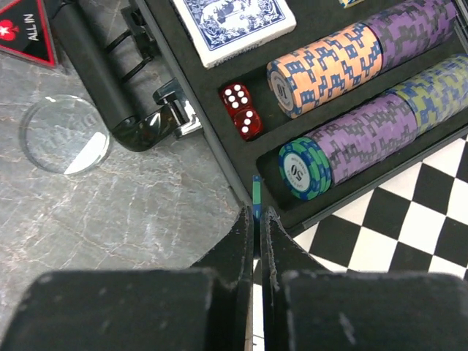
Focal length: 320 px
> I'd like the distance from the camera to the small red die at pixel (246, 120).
0.206 metres
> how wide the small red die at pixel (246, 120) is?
0.017 metres
